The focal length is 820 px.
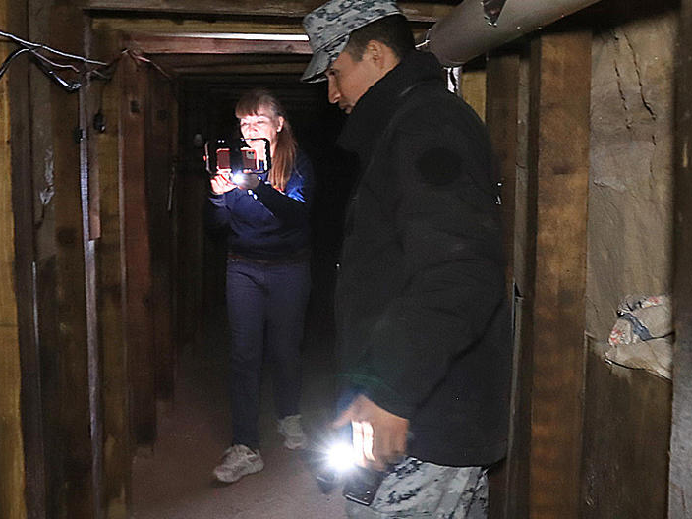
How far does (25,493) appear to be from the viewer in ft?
9.18

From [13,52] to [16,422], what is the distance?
117 centimetres

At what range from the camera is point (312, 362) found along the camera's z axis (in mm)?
7126

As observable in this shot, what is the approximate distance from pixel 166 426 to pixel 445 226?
13.2ft

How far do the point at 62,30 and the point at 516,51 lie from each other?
1714 mm

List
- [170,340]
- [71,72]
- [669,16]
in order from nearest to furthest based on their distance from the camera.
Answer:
[669,16] < [71,72] < [170,340]

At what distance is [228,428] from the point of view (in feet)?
17.9

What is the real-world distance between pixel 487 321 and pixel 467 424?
1.03 ft

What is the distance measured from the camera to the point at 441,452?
6.92 feet

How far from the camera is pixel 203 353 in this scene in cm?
739

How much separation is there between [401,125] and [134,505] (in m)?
3.14

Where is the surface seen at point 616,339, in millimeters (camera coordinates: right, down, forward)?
(589, 174, 1755)

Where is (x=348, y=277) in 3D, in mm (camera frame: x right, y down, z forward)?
(11, 49, 2223)

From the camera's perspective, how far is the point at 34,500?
2.89 meters

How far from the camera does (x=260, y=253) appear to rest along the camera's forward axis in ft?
15.4

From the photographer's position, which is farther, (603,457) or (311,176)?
(311,176)

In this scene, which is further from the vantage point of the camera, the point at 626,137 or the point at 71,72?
the point at 71,72

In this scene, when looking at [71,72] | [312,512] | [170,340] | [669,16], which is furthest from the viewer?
[170,340]

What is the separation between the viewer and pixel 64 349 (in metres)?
3.31

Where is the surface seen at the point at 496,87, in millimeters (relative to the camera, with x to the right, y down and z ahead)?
(510, -574, 2723)

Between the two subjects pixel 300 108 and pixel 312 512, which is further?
pixel 300 108

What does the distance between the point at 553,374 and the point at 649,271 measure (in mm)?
399

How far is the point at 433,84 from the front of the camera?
213 cm
